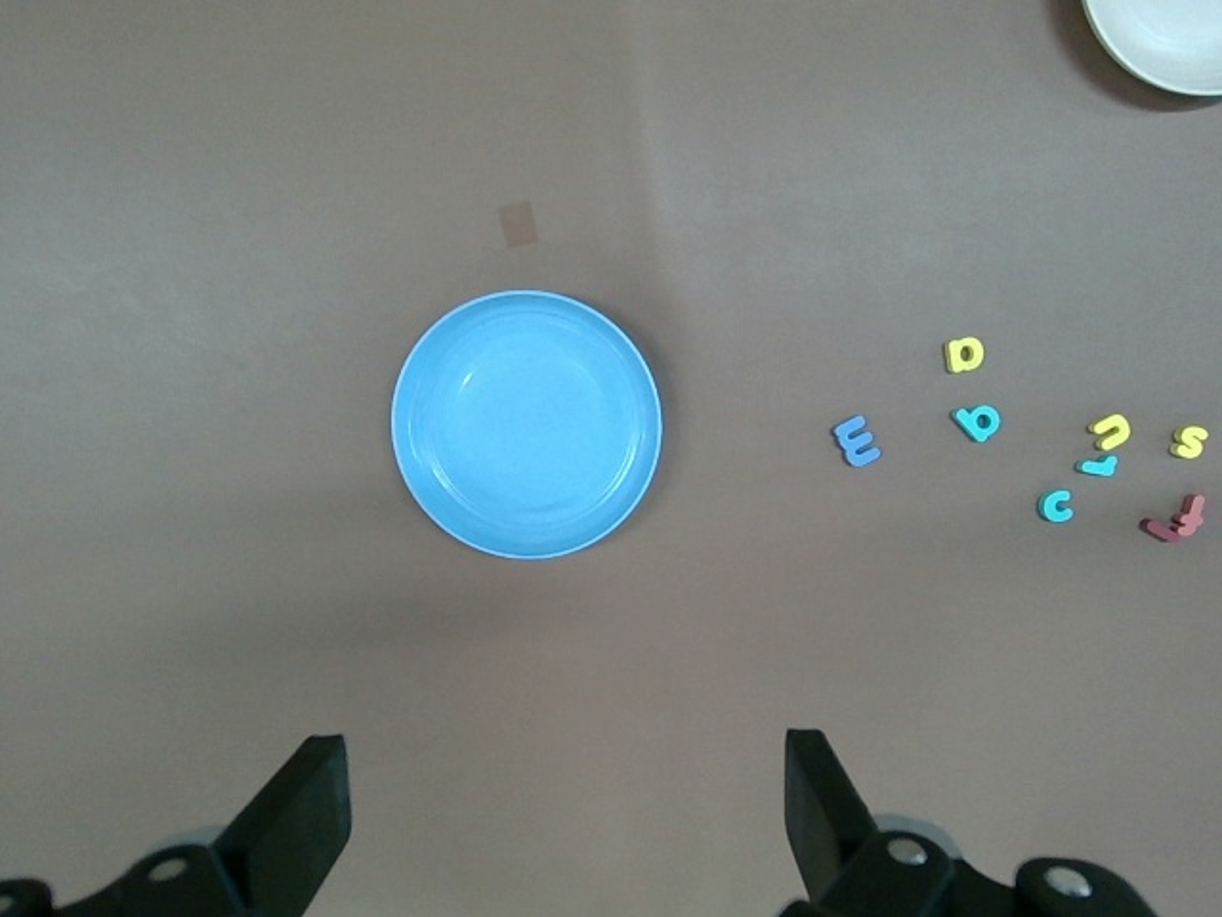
**Check whether the blue plate at pixel [526, 426] measures more than 8 cm from side to side. Yes or no?**
yes

**Estimate the distance from the camera to the blue plate at pixel [526, 426]. No need to be exact. Use a full sentence.**
The blue plate at pixel [526, 426] has a depth from the camera of 56 cm.

